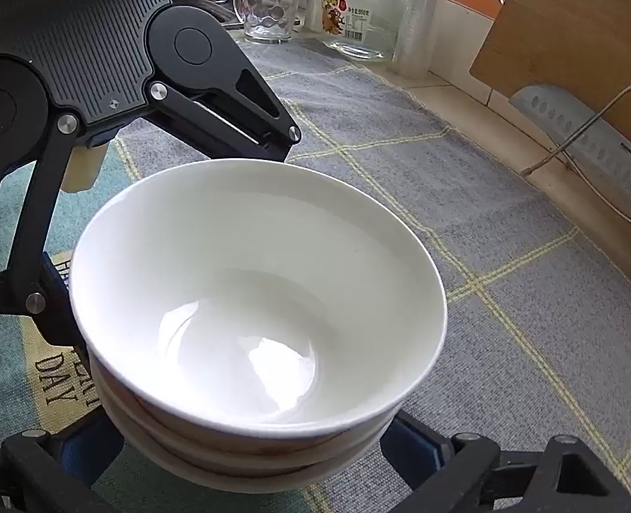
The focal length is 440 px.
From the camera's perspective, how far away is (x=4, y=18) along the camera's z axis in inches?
4.40

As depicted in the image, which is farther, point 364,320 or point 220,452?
point 364,320

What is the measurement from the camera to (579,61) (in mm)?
334

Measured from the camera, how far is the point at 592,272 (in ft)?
1.007

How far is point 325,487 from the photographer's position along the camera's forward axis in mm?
167

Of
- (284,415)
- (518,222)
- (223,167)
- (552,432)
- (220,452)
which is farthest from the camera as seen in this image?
(518,222)

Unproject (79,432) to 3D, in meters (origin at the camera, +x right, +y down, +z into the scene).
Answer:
(-0.060, 0.045, 0.097)

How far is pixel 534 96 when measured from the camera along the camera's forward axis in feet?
1.209

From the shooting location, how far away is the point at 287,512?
0.513 ft

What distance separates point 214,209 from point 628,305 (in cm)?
32.0

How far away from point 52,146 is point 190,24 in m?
0.080

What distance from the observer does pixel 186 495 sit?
15.3cm

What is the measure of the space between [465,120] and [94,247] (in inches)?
17.07

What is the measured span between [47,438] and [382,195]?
27.2cm

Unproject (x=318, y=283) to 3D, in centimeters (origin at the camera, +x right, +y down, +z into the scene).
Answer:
(0.1, 0.9, 15.3)

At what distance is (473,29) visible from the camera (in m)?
0.480

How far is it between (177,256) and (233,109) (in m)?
0.076

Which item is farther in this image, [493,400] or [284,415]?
[493,400]

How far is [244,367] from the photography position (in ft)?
0.449

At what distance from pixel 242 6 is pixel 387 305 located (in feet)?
1.691

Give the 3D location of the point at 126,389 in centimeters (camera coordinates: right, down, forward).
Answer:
(-4.2, 3.0, 9.1)

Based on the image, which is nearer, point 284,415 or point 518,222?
point 284,415

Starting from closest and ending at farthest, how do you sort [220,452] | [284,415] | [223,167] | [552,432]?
[220,452], [284,415], [223,167], [552,432]
